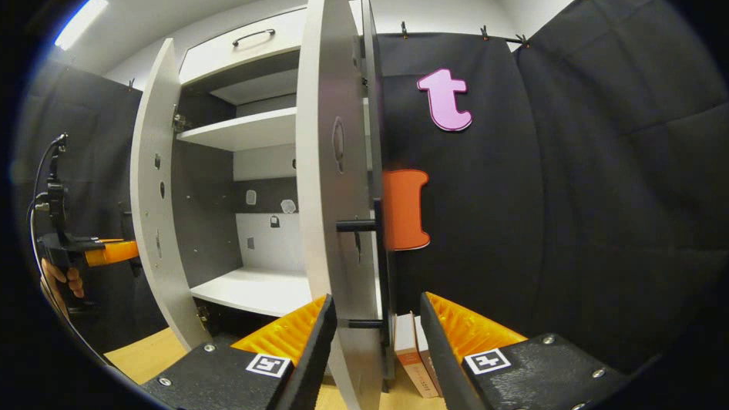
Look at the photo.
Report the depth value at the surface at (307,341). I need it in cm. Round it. 10 cm
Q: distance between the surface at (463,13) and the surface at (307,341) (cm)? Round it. 191 cm
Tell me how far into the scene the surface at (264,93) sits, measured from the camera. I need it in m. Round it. 0.64 m
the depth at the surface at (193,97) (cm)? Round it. 50 cm
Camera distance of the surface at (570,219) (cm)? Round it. 65 cm
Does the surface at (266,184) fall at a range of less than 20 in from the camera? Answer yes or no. No
